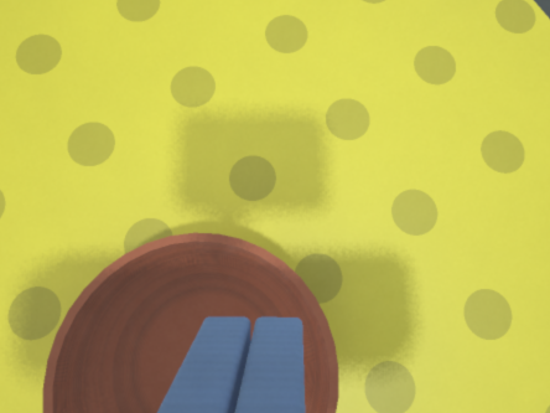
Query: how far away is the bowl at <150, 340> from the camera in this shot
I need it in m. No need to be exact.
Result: About 0.15 meters
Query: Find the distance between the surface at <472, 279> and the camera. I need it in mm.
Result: About 162 millimeters
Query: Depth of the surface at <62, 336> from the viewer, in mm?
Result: About 131 millimeters
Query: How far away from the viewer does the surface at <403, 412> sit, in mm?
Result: About 154 millimeters
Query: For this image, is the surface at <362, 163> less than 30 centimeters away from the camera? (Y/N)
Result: Y
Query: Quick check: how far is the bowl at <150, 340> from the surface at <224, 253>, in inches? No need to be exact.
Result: About 2 inches
